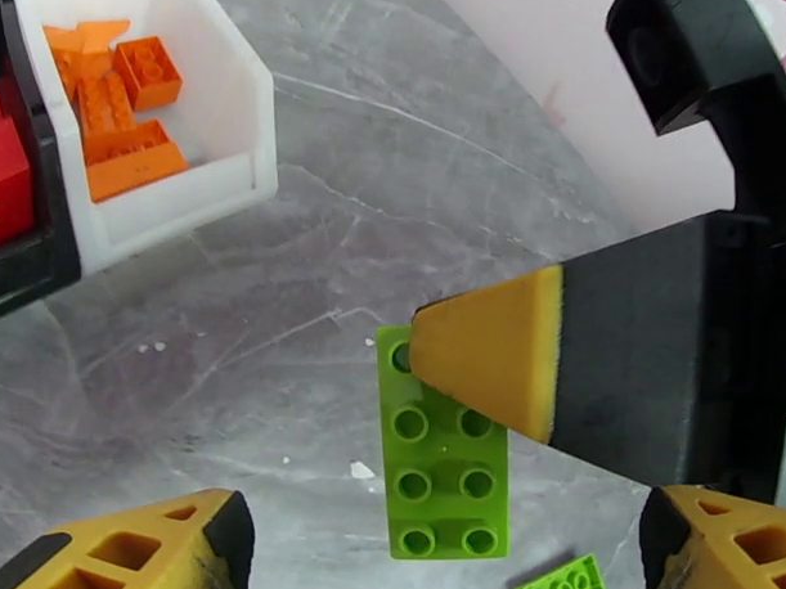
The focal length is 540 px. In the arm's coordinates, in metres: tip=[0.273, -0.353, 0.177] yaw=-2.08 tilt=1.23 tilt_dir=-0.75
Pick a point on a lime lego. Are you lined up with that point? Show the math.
Lime lego: at (447, 466)
Where the gripper would land, going straight down: (241, 557)
Gap right in the picture ≈ 0.014 m
Gap up in the picture ≈ 0.019 m
Picture right, in the arm's axes = (cos(yaw), sin(yaw)) = (cos(-2.08), sin(-2.08)) = (-0.487, -0.873)
Picture up, in the arm's axes = (-sin(yaw), cos(yaw)) = (0.873, -0.487)
Move = gap right × picture right + gap up × picture up = 0.014 × (-0.487, -0.873) + 0.019 × (0.873, -0.487) = (0.010, -0.021) m
Target = tip + move = (0.273, -0.353) + (0.010, -0.021) = (0.283, -0.374) m
Length of the move = √(0.010² + (-0.021)²) = 0.023 m
Lined up (within 0.02 m)? 0.023 ≥ 0.02, so no
